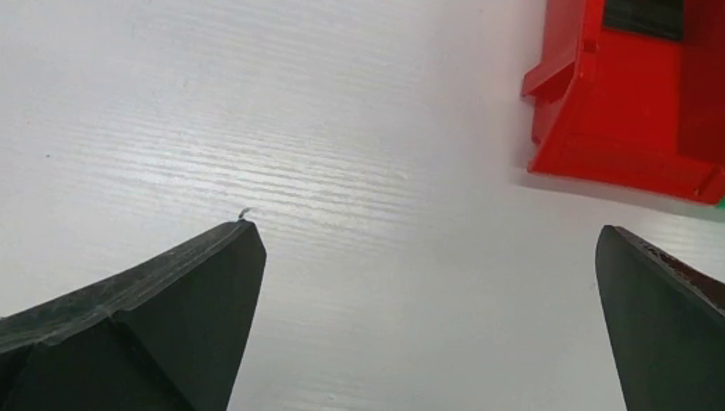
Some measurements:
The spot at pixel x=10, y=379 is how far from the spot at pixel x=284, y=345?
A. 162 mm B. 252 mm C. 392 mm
B.
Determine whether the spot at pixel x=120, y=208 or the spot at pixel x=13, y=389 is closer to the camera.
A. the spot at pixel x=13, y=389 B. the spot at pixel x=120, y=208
A.
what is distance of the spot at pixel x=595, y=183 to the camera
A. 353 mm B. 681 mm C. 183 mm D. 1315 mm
A.
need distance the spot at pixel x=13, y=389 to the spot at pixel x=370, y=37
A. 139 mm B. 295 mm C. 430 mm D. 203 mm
B.
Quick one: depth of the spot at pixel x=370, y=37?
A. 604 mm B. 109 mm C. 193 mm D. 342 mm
D.
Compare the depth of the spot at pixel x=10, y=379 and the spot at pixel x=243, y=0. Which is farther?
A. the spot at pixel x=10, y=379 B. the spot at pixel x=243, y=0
B.
